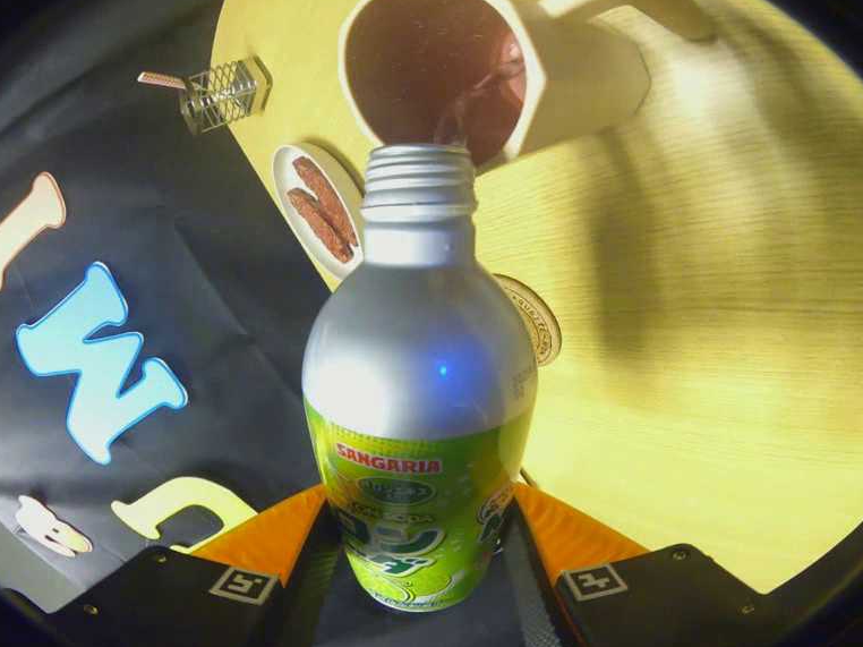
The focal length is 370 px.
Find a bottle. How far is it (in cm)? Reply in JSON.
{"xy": [417, 351], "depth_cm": 7.6}
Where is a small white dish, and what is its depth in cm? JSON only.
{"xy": [297, 151], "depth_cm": 34.1}
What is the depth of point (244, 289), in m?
0.600
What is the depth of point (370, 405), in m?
0.077
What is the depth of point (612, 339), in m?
0.246
